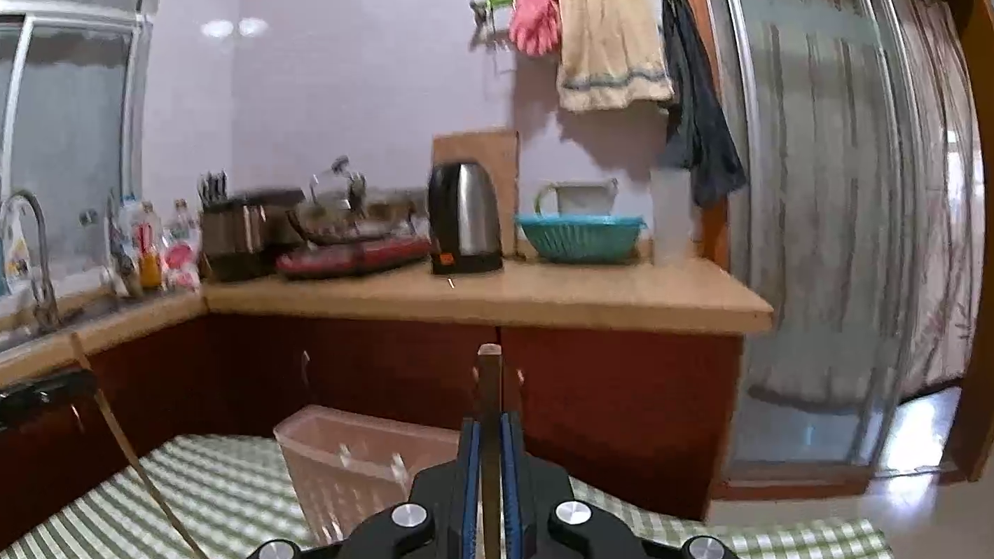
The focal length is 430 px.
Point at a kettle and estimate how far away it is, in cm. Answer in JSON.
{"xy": [459, 190], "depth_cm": 77.2}
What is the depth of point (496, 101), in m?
1.088
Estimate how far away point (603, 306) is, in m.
0.574
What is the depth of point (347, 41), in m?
1.163
